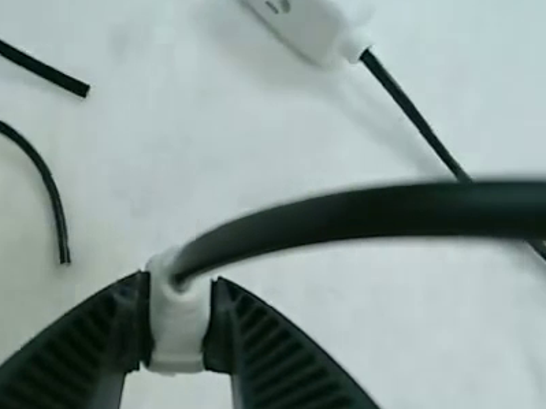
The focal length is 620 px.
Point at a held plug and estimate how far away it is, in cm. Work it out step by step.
Location: (175, 344)
Edge pixels: (150, 310), (210, 309)
Size in pixels = sqrt((210 - 150)**2 + (310 - 309)**2) = 60 px
True size ~ 1.2 cm
Depth = focal length * true size / size in pixels = 620 * 1.2 / 60 = 12.4 cm
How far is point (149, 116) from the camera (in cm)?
21.6
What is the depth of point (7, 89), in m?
0.22
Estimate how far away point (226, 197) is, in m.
0.21
